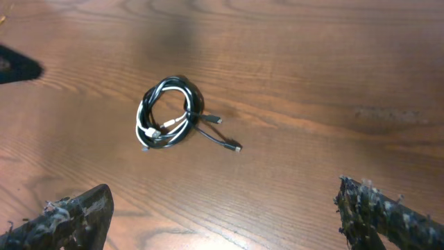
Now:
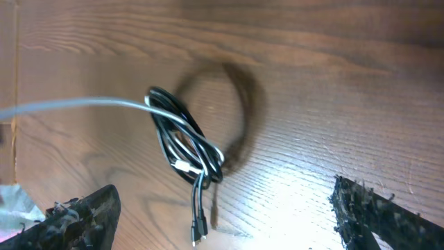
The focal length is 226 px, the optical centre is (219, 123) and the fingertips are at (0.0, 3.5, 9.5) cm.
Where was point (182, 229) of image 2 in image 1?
[135, 237]
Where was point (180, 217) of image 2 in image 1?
[136, 226]
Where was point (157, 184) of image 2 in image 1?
[119, 200]
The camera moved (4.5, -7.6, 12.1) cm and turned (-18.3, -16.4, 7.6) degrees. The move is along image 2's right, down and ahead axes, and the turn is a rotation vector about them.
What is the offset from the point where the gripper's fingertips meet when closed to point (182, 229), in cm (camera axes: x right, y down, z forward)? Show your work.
Same point in image 1: (135, 237)
Lens distortion: small
Without the rotation = (135, 237) rotated by (18.3, 16.4, -7.6) degrees = (217, 158)
Disparity in y = 158 - 229 = -71 px
Pixels from centre = 158 - 123 = 35 px
Depth = (focal length * move down - pixels from centre * move ahead) / disparity = (226 * (-7.6) - 35 * 12.1) / (-71) = (-1717.6 - 423.5) / (-71) = -2141.1 / (-71) = 30.2 cm
Right of the camera = (x - centre x) * depth / focal length = (182 - 219) * 30.2 / 226 = -4.9 cm
Down from the camera = (y - centre y) * depth / focal length = (229 - 123) * 30.2 / 226 = 14.2 cm
From the fingertips = (right, down, depth) - fingertips = (-4.9, 14.2, 30.2) - (0.0, 3.5, 9.5) = (-4.9, 10.7, 20.7) cm
Would the fingertips close on that exact spot? no
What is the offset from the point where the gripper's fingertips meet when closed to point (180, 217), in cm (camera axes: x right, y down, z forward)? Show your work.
Same point in image 1: (136, 226)
Lens distortion: small
Without the rotation = (136, 226) rotated by (18.3, 16.4, -7.6) degrees = (216, 149)
Disparity in y = 149 - 217 = -68 px
Pixels from centre = 149 - 123 = 26 px
Depth = (focal length * move down - pixels from centre * move ahead) / disparity = (226 * (-7.6) - 26 * 12.1) / (-68) = (-1717.6 - 314.6) / (-68) = -2032.2 / (-68) = 29.9 cm
Right of the camera = (x - centre x) * depth / focal length = (180 - 219) * 29.9 / 226 = -5.2 cm
Down from the camera = (y - centre y) * depth / focal length = (217 - 123) * 29.9 / 226 = 12.4 cm
From the fingertips = (right, down, depth) - fingertips = (-5.2, 12.4, 29.9) - (0.0, 3.5, 9.5) = (-5.2, 8.9, 20.4) cm
Would the fingertips close on that exact spot? no
